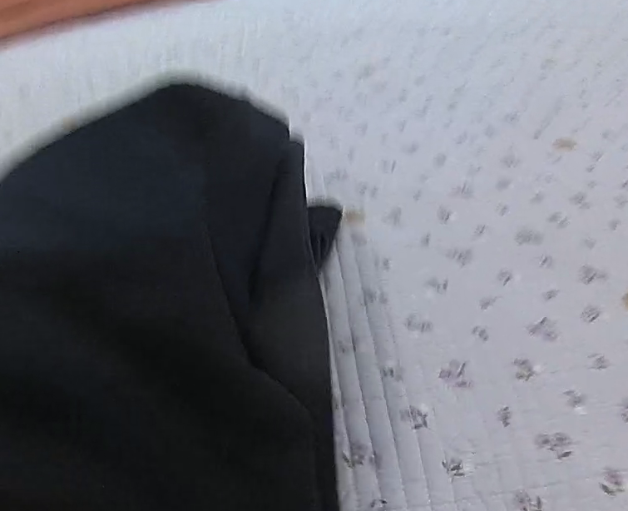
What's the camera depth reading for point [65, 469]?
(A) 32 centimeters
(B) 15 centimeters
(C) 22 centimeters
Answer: C
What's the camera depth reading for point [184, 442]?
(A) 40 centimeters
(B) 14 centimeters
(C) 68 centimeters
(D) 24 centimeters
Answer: D
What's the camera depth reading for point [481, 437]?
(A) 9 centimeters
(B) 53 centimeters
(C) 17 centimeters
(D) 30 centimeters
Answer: D
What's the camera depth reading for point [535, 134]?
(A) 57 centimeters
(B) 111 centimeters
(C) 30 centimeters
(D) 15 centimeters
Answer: A
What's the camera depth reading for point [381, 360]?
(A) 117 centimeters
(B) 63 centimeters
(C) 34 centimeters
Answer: C
